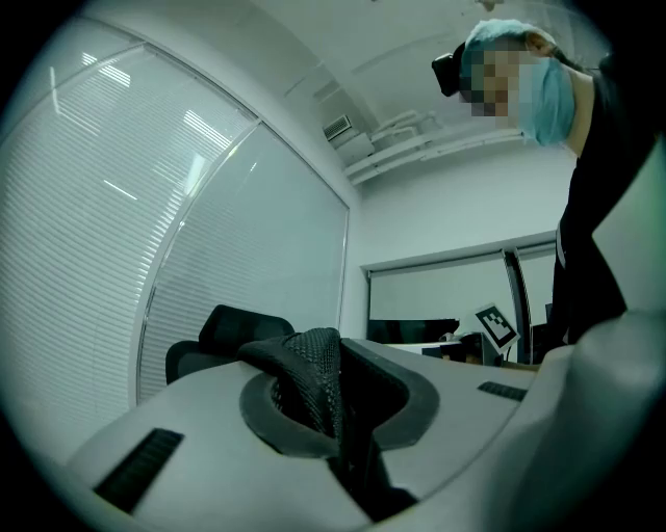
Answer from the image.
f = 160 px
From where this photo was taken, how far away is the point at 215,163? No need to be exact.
Around 0.62 m.
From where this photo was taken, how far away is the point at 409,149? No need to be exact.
Around 1.43 m.
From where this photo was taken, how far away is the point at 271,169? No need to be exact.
Around 0.92 m.
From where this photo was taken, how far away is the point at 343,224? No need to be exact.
Around 1.55 m.
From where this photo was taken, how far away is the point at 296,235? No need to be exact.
Around 1.02 m.
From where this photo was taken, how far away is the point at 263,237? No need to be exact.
Around 0.83 m.
